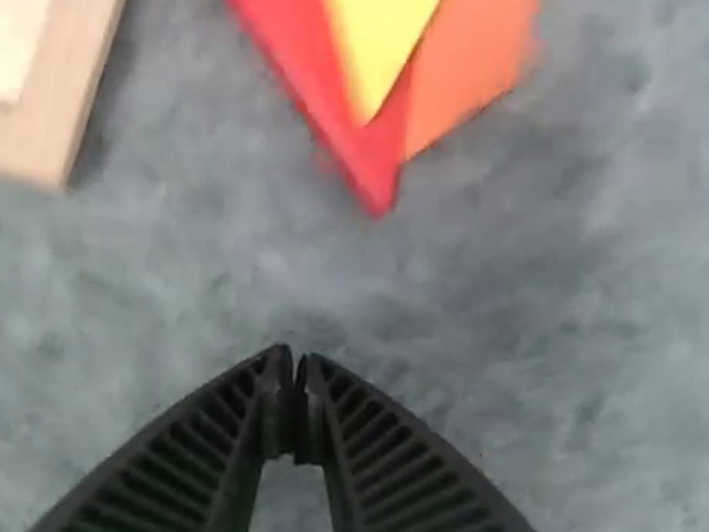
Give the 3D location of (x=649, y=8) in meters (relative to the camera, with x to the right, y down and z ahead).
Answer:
(0.073, -0.064, 0.176)

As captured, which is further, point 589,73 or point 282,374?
point 589,73

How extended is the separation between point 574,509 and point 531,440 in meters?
0.019

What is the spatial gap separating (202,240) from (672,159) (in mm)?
116

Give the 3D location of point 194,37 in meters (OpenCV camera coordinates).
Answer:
(-0.033, -0.047, 0.143)

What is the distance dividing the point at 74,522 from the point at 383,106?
96 millimetres

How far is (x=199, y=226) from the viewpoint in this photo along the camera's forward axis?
0.140m

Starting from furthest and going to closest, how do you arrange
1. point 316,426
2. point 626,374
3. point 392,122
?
point 626,374 > point 392,122 > point 316,426

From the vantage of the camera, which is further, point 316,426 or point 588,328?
point 588,328

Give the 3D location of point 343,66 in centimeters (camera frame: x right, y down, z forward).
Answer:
(-0.2, -4.1, 14.1)

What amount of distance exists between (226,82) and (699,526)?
14.9 cm

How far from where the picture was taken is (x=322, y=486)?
5.63 inches

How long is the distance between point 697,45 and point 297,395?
136 millimetres

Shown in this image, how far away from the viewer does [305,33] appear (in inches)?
5.47

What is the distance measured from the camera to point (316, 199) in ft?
0.485

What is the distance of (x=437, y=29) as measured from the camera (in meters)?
0.150

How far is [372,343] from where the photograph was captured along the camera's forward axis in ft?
0.489

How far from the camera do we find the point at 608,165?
0.556 feet

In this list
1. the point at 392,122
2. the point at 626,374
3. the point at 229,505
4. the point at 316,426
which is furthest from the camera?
the point at 626,374

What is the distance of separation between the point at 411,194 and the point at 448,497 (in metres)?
0.077

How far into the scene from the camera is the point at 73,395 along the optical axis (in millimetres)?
131

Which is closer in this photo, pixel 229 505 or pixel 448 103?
pixel 229 505

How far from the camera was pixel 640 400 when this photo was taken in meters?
0.168
